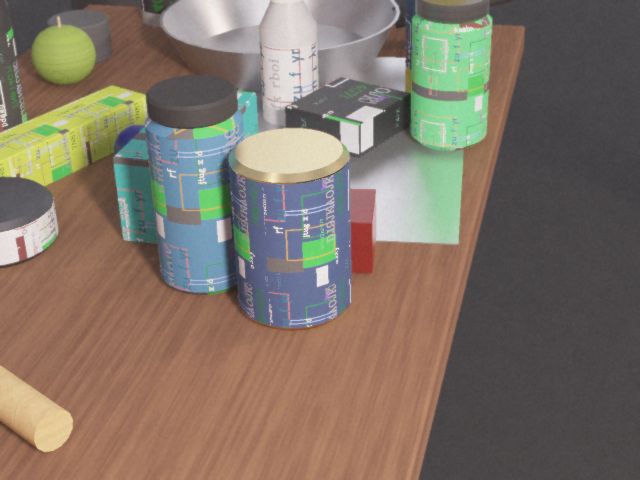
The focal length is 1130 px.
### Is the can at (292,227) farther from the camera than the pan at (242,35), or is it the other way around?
the pan

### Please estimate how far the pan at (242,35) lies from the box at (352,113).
12.0 inches

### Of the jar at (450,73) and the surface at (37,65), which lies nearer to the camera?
the jar at (450,73)

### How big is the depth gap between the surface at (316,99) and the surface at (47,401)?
13.8 inches

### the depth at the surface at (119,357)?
27.2 inches

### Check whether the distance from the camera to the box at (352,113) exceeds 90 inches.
no

